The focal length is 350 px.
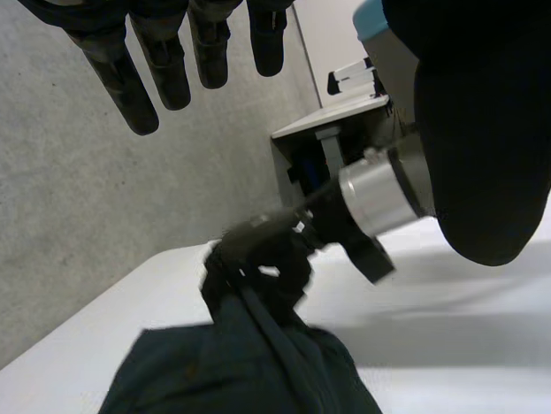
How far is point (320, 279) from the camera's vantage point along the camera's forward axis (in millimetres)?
519

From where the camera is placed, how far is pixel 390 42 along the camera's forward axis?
229mm

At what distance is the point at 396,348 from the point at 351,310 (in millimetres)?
87

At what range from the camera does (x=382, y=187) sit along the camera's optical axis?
0.267m

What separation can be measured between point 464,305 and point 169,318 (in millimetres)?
428

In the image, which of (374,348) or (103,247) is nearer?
(374,348)

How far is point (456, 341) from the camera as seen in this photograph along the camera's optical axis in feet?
1.071

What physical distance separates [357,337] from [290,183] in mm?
1568

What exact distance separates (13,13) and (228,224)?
831mm

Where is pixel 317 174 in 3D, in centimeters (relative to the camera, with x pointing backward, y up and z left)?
(-193.0, 17.9, -23.0)

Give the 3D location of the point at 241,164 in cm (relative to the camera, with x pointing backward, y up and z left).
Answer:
(-147.5, 17.8, 14.2)

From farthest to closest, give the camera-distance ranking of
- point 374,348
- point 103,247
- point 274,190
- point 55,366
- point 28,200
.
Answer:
point 274,190 > point 103,247 > point 28,200 > point 55,366 > point 374,348

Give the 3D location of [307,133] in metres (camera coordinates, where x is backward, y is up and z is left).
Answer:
(-1.812, 0.385, -0.166)

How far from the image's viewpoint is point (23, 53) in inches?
28.74

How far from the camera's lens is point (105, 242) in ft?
2.706

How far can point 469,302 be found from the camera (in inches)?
14.66

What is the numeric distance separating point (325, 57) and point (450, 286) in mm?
2415

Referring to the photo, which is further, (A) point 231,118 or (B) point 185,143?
(A) point 231,118

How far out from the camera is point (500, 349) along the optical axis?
0.306 m

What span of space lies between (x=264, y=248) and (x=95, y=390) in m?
0.336

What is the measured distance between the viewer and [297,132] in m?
1.846

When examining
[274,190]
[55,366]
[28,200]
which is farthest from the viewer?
[274,190]

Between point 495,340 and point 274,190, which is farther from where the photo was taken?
point 274,190
